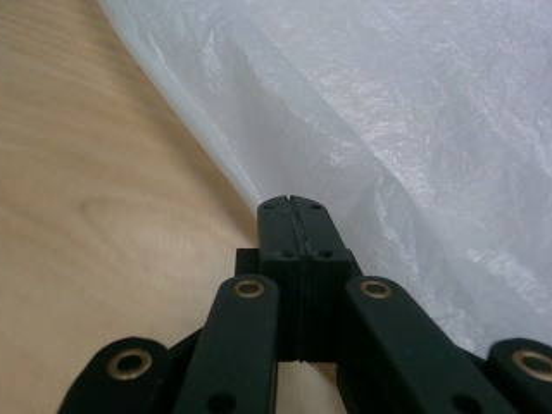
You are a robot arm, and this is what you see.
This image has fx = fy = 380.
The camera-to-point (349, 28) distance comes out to 19 centimetres.
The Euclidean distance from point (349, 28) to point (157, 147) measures 12 centimetres.
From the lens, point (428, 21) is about 21 centimetres away.
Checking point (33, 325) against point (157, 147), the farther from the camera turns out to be point (157, 147).
